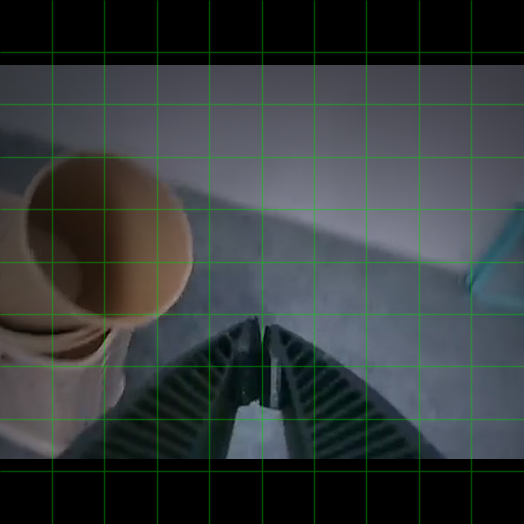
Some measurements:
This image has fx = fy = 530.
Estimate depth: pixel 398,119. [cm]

46.6

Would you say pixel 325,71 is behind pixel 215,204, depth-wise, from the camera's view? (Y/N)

N

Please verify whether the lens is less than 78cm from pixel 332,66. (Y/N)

Y

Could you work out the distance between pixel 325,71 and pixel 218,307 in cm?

22.4

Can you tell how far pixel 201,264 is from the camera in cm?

48.9

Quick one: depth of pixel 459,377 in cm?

49.0

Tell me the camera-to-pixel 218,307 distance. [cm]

46.7

